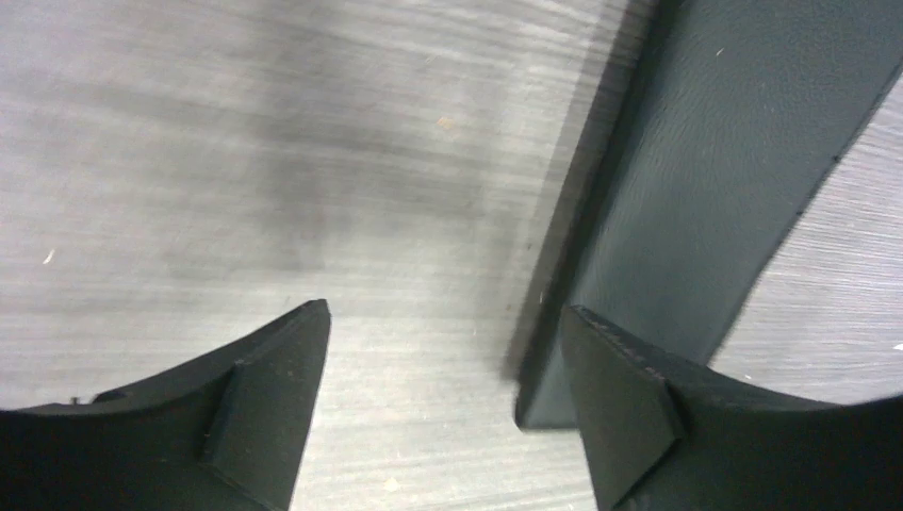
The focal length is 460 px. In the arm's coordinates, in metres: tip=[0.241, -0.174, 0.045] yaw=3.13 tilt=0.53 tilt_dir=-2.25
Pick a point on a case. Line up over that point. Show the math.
Case: pixel (724, 160)
Where the gripper would land: (413, 267)
Gap right in the image ≈ 0.130 m
Gap up in the image ≈ 0.035 m
Image right, in the arm's axes = (cos(yaw), sin(yaw)) = (cos(3.13), sin(3.13)) = (-1.000, 0.012)
Image up, in the arm's axes = (-sin(yaw), cos(yaw)) = (-0.012, -1.000)
Move = gap right × image right + gap up × image up = 0.130 × (-1.000, 0.012) + 0.035 × (-0.012, -1.000) = (-0.130, -0.033) m
New position = tip + move = (0.241, -0.174) + (-0.130, -0.033) = (0.111, -0.207) m
Distance to move = √((-0.130)² + (-0.033)²) = 0.134 m
Already lined up (within 0.02 m)? 0.134 ≥ 0.02, so no
